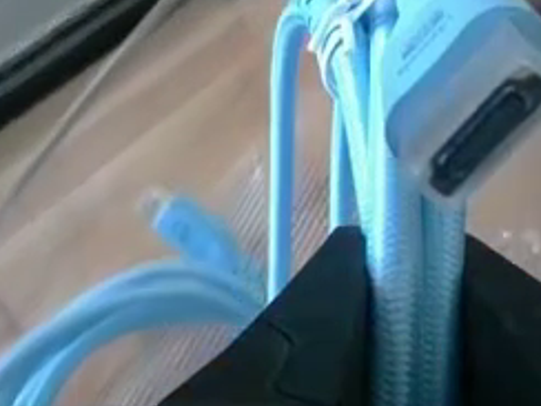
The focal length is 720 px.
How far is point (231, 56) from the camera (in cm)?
36.8
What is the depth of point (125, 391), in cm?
28.2
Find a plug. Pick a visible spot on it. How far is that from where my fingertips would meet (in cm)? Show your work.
Where the fingertips would meet: at (407, 263), depth ≈ 11.0 cm
Plug: at (471, 74), depth ≈ 8.4 cm
Forward = object depth - fingertip depth = 8.4 - 11.0 = -2.6 cm
Right of the fingertips ≈ 0.5 cm
Down from the fingertips ≈ -2.6 cm
Straight-line distance = √(forward² + right² + down²) = √((-2.6)² + 0.5² + (-2.6)²) = 3.7 cm
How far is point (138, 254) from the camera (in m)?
0.313
